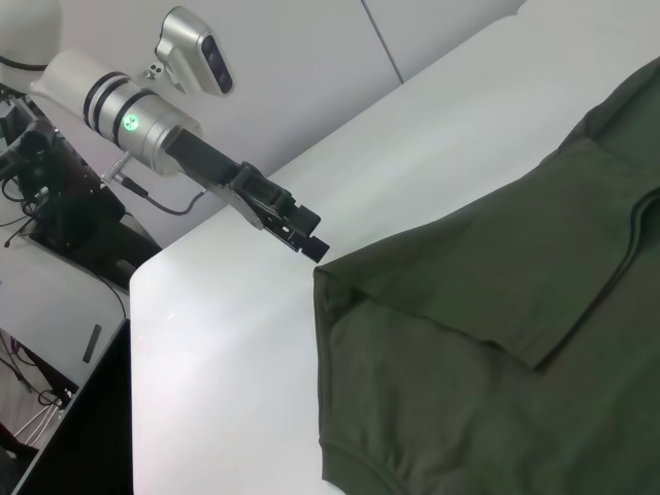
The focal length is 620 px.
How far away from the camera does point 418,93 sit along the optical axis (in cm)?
76.8

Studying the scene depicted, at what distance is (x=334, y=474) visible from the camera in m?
0.39

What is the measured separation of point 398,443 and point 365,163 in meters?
0.38

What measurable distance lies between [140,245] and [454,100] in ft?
4.10

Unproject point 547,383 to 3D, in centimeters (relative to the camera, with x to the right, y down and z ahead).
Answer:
(12.2, 7.7, 36.3)

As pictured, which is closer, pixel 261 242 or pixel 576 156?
pixel 576 156

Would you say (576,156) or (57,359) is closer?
(576,156)

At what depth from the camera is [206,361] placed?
0.57 metres

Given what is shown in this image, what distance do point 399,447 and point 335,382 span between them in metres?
0.09

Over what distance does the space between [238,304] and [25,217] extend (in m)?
1.14

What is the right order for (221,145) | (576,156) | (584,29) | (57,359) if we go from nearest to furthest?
(576,156) → (584,29) → (221,145) → (57,359)

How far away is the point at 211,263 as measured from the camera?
711 mm

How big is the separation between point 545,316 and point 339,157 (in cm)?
40.4

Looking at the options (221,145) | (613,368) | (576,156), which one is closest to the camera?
(613,368)

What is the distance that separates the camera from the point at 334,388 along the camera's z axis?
0.45 m

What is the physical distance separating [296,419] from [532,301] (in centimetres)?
18.7

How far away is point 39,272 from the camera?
1.56 meters

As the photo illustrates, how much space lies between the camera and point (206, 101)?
2.503 feet

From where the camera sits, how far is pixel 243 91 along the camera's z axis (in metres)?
0.77

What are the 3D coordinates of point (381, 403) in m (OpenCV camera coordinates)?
(0.030, 0.103, 0.416)

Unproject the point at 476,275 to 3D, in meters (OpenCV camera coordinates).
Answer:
(0.103, 0.019, 0.457)

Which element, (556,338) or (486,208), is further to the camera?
(486,208)

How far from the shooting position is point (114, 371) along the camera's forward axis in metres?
0.70
